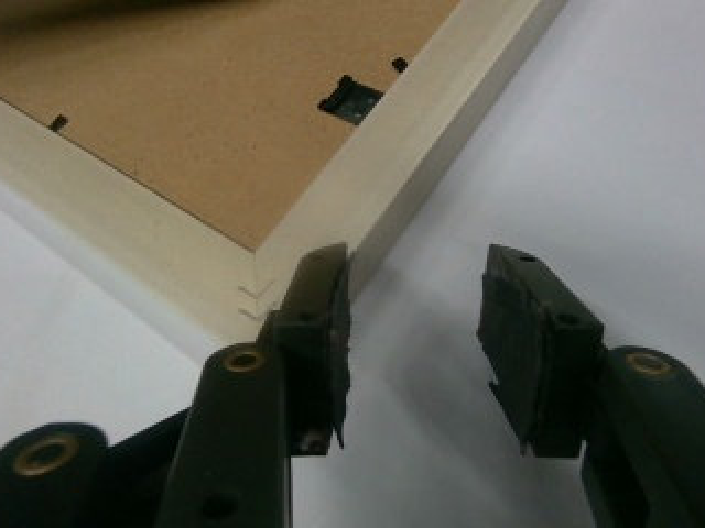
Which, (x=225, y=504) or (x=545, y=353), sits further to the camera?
(x=545, y=353)

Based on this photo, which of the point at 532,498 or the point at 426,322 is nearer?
the point at 532,498

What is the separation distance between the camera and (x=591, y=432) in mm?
69

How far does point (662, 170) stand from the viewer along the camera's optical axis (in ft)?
0.431

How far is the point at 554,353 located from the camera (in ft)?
0.228

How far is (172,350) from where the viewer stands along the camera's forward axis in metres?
0.138

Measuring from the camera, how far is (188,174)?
0.151m

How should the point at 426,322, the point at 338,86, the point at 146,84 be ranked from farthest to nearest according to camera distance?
the point at 146,84, the point at 338,86, the point at 426,322

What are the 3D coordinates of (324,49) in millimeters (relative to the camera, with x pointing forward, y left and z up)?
(167, 9, 75)

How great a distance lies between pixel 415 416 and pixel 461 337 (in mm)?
23

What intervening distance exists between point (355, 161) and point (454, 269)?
0.040m

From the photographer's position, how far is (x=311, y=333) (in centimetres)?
7.2

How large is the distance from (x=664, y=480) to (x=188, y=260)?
0.102 metres

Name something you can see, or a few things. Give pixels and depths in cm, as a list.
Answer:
- small black clip (349,100): 15.0 cm

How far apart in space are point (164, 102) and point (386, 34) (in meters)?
0.082

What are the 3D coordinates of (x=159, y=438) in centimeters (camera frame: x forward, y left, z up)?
(6.5, 2.6, -2.4)

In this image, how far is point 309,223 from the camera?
0.114 meters

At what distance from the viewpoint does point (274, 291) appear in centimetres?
10.2
